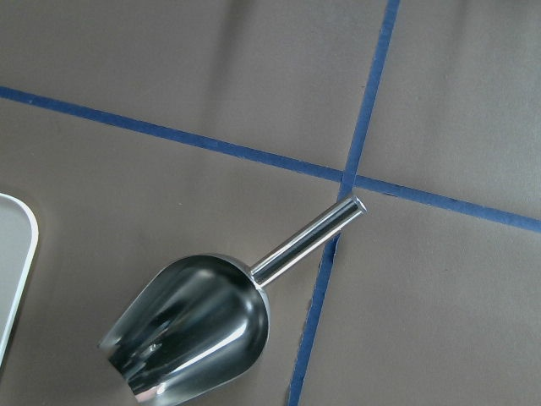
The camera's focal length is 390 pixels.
What is the true 3D distance from the point at (374, 343) to the point at (521, 83)?
A. 7.0 in
B. 9.9 in
B
what depth is the point at (521, 83) at
A. 13.0 in
B. 18.4 in
A
camera to the point at (34, 325) distance pls
A. 7.1 in
B. 13.0 in
B
Any idea how far the point at (265, 35) is from the point at (281, 251)?
A. 10.9 in
B. 7.6 in
C. 5.2 in
B
Say which is more distant from the camera: the point at (281, 251) or the point at (80, 381).
A. the point at (281, 251)
B. the point at (80, 381)
B
I want to know how far the point at (374, 343) is from the camera.
A. 12.6 in
B. 24.5 in
A
Please determine how far apart the point at (174, 316) and the point at (34, 325) are.
A. 5.3 in
B. 2.8 in
A
